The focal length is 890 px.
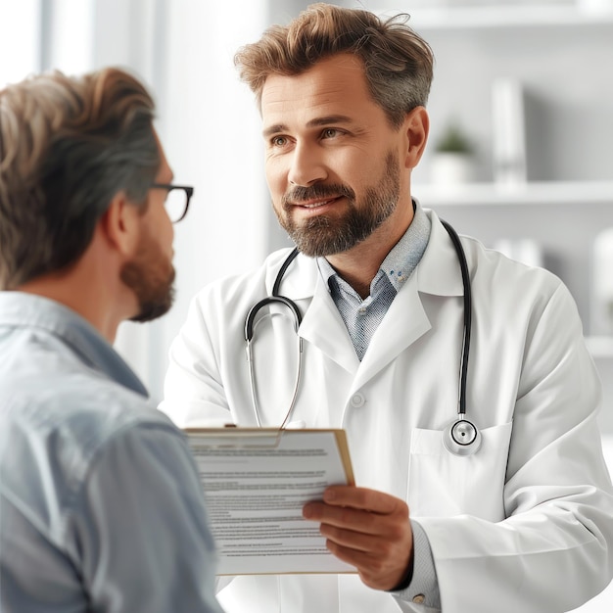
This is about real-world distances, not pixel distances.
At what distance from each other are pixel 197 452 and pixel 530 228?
7.23 feet

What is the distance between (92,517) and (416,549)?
2.36 feet

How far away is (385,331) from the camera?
5.16 feet

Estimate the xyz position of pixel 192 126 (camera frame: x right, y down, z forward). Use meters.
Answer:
(-0.37, -0.58, 2.86)

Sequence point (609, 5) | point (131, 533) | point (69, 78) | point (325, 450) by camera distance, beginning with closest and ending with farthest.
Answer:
point (131, 533)
point (69, 78)
point (325, 450)
point (609, 5)

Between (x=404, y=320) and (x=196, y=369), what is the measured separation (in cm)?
41

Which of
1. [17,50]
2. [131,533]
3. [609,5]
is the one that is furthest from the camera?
[609,5]

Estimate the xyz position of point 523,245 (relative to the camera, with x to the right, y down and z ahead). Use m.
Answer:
(0.70, -0.20, 2.87)

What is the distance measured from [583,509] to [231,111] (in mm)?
1937

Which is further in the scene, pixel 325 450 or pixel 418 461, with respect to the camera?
pixel 418 461

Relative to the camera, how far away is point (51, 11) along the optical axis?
7.36 ft

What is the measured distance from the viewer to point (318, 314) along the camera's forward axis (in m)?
1.63

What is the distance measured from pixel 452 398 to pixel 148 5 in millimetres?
1763

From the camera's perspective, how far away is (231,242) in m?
2.92

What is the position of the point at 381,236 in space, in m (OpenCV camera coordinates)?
(0.14, -0.13, 1.71)

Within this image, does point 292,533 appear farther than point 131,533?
Yes

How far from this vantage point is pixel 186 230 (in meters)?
2.82

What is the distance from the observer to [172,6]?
2.85 m

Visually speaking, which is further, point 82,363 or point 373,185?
point 373,185

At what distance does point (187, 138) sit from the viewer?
9.32 ft

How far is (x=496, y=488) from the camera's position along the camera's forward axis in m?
1.47

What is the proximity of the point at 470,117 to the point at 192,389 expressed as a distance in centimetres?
173

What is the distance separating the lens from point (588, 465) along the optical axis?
57.9 inches
